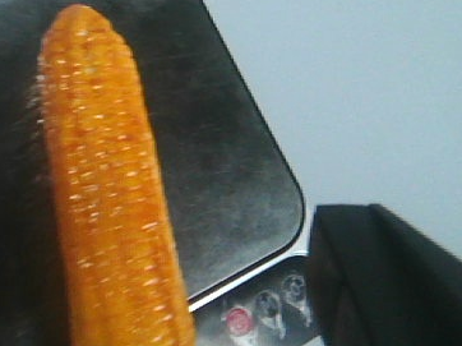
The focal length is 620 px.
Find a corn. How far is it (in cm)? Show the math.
Pixel: (130, 319)
Edges: (57, 211), (163, 197)
Size in the image = sqrt((163 - 57)^2 + (211 - 197)^2) = 107 px
Actual size: about 3.5 cm
Depth = focal length * actual size / size in the image = 620 * 3.5 / 107 = 20.3 cm
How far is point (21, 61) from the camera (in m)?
0.24
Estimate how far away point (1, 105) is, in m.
0.24
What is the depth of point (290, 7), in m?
0.33
